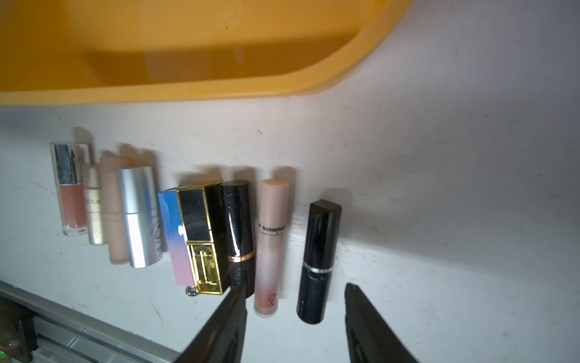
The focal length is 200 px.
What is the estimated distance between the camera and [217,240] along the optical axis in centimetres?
14.1

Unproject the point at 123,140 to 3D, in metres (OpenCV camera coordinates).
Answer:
(-0.140, -0.031, 0.169)

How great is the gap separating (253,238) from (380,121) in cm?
11.7

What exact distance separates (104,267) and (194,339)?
21.1 centimetres

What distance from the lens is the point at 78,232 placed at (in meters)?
0.177

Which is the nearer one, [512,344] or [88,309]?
[512,344]

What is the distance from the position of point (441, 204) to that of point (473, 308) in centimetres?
6.7

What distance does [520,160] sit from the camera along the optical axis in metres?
0.109

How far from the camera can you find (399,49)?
4.47 inches

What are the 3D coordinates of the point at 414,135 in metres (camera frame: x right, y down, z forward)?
(0.072, -0.024, 0.119)

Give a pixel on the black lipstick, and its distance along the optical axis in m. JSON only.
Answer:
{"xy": [319, 261], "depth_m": 0.127}

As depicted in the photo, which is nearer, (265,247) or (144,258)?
(265,247)

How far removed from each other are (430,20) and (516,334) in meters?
0.180

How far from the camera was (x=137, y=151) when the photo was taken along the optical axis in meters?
0.168

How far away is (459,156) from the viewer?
116 millimetres

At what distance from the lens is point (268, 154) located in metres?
0.142

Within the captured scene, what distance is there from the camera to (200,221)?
14.0cm
